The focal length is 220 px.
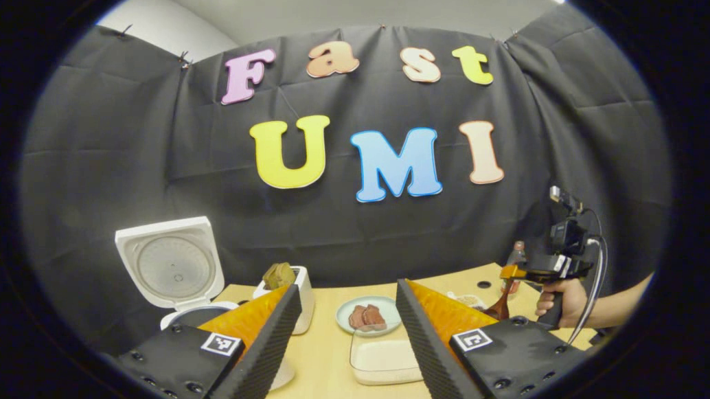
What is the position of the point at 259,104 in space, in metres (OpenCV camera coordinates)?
(-0.444, -0.505, 0.871)

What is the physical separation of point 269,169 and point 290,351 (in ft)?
2.59

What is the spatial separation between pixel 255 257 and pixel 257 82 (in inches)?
38.40

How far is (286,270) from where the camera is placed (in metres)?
0.65

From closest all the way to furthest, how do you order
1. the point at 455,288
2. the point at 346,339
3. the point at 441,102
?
the point at 346,339 < the point at 455,288 < the point at 441,102

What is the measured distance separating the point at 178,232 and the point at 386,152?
78.6 centimetres

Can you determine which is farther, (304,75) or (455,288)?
(304,75)

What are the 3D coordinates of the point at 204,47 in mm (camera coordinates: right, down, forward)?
(-1557, -1802, 1330)

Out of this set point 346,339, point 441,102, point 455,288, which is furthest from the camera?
point 441,102

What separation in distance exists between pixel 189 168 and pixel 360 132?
86.2 centimetres

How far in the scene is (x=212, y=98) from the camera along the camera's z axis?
85.8 centimetres

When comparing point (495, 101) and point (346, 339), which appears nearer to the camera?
point (346, 339)

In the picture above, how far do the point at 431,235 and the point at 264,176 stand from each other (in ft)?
2.56

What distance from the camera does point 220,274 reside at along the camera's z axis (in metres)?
0.47

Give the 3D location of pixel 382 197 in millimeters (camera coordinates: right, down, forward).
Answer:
(110, -9, 884)

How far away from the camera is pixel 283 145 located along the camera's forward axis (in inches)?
35.04

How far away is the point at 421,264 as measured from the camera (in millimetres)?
913

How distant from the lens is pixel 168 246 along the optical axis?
14.14 inches

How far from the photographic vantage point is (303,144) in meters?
0.89

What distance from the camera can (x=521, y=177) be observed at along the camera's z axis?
2.505 ft

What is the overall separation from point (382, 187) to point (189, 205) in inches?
36.92

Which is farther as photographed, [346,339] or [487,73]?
[487,73]

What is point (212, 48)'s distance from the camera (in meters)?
1.46
